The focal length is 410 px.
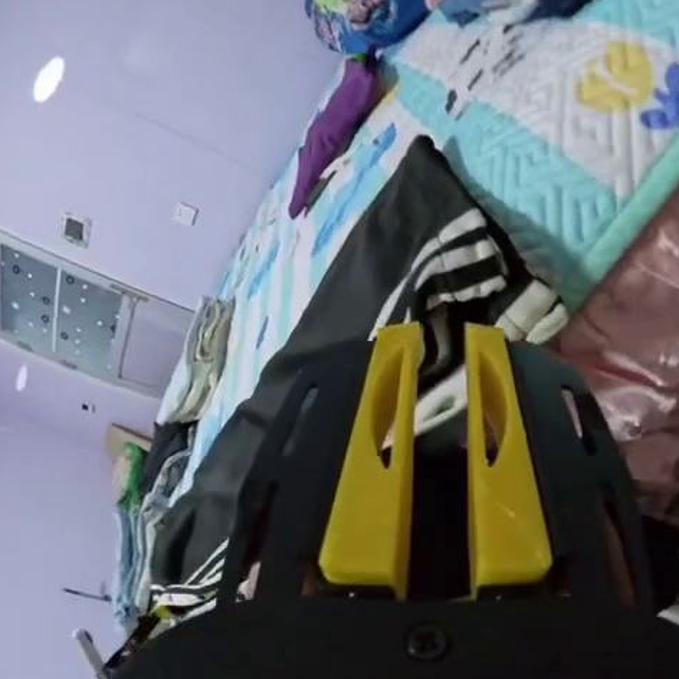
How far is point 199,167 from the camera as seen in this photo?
174.6 cm

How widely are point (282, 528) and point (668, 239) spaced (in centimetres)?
27.8

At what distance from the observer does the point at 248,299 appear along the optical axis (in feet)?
3.77

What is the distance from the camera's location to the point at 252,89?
61.36 inches

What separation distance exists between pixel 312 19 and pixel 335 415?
1.84 metres

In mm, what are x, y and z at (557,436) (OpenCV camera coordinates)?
(44, 20, 73)

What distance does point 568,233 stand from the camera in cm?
23.3

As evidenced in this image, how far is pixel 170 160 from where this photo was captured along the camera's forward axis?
5.603 feet

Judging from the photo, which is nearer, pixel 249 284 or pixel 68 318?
pixel 249 284

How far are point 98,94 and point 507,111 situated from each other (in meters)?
1.92

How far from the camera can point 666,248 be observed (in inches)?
8.08

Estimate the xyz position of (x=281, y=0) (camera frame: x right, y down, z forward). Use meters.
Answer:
(-0.315, -1.359, 1.334)

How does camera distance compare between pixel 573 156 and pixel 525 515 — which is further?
pixel 573 156

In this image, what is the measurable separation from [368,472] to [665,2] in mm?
342

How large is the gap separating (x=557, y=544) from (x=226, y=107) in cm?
192.7

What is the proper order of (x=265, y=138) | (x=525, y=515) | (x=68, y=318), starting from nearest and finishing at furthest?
(x=525, y=515) < (x=265, y=138) < (x=68, y=318)

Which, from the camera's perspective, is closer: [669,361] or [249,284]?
[669,361]

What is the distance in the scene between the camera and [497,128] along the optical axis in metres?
0.29

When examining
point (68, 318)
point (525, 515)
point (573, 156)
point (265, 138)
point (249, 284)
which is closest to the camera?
point (525, 515)

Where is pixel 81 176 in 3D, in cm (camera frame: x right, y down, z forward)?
(-127.4, -74.5, 169.5)

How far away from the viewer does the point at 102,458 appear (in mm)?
2906

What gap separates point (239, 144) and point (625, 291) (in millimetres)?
1814

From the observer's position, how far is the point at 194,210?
73.79 inches
